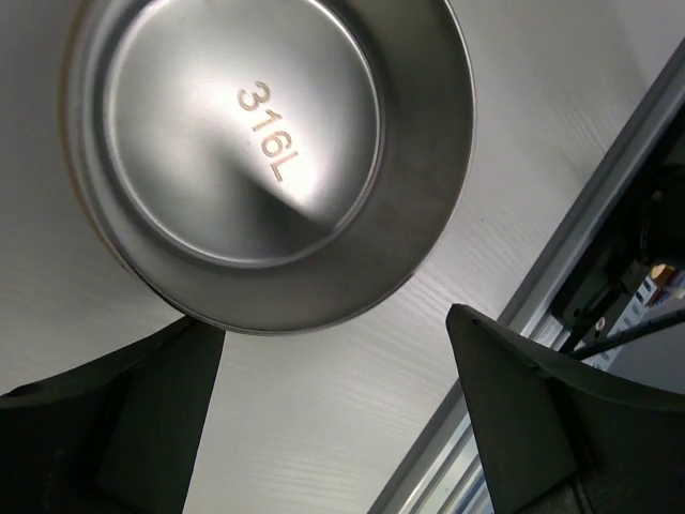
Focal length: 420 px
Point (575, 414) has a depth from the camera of 7.1 cm.
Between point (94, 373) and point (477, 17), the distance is 19.3 cm.
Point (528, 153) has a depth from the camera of 22.0 cm.
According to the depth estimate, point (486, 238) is 22.5 cm from the camera.
